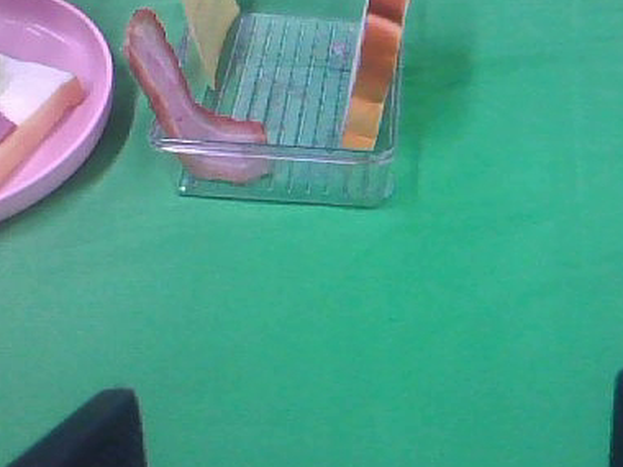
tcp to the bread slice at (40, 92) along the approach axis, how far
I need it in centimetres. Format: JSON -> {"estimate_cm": 38.4}
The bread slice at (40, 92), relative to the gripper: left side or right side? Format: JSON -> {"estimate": "left"}
